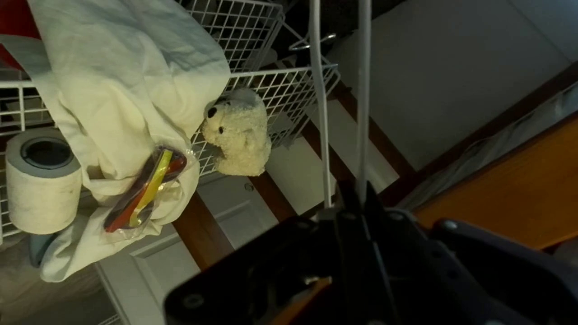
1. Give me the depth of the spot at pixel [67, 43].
30.6 centimeters
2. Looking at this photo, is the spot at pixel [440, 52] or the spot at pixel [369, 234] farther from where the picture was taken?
The spot at pixel [440, 52]
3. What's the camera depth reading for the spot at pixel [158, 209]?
47.8 centimeters
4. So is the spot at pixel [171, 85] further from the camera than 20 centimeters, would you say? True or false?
True
